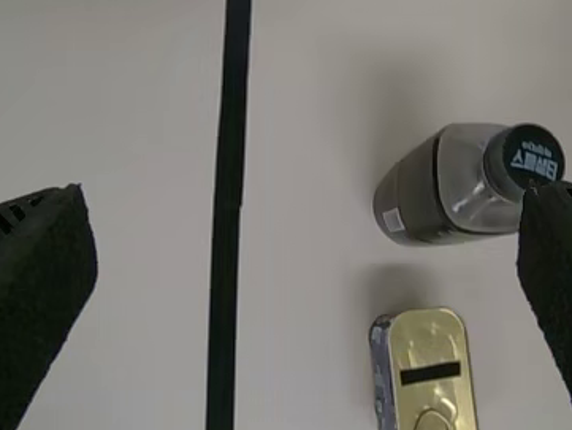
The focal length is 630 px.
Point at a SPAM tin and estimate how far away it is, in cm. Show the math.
Location: (436, 392)
Opposite edges: (375, 397), (472, 385)
Size in the image = √((472 − 375)² + (397 − 385)²) = 98 px
Actual size ≈ 6.5 cm
Distance = focal length × actual size / size in the image = 630 × 6.5 / 98 = 41.8 cm
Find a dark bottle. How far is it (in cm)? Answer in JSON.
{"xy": [420, 195], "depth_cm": 37.4}
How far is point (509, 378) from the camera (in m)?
0.467
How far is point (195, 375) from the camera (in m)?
0.402
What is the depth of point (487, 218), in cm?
34.8
